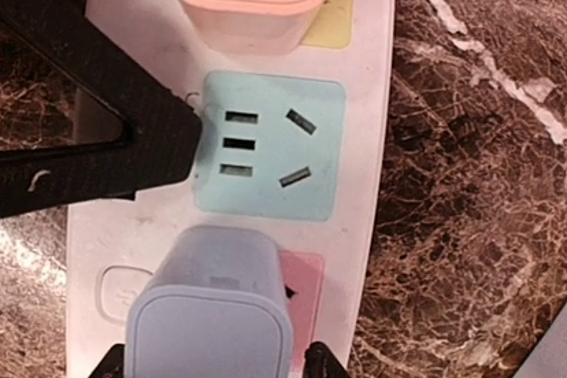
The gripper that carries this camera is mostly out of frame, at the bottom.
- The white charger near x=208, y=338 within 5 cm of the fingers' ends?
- yes
